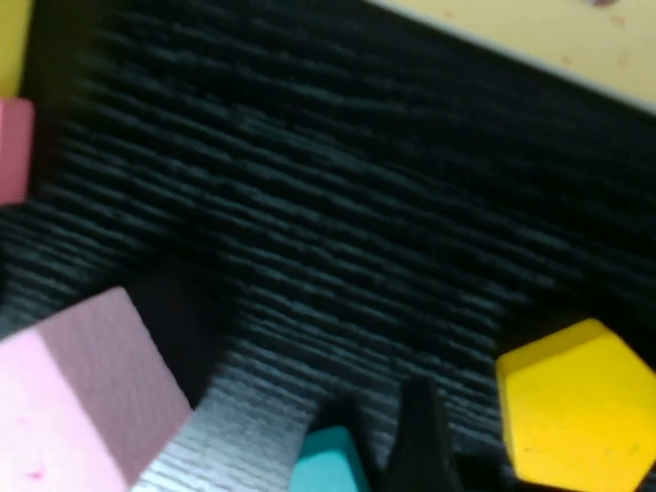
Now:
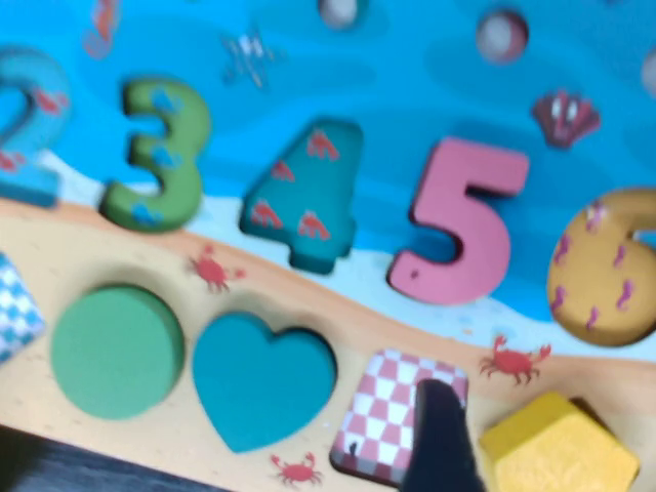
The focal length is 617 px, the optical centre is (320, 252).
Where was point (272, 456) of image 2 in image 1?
out of view
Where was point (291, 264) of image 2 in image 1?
out of view
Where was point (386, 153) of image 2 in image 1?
out of view
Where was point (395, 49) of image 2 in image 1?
out of view
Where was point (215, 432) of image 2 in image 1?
out of view
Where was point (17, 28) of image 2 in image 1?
out of view
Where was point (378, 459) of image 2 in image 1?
out of view
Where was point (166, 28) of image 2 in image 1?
out of view
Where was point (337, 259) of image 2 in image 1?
out of view
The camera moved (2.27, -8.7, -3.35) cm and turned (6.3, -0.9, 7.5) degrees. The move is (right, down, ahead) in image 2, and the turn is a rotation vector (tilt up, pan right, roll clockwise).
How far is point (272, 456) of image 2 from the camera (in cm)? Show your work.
Match in image 1: out of view, so can't triangulate
Depth by eye ≈ 10.9 cm
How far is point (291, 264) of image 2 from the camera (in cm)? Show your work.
Match in image 1: out of view, so can't triangulate
Depth by eye ≈ 10.7 cm
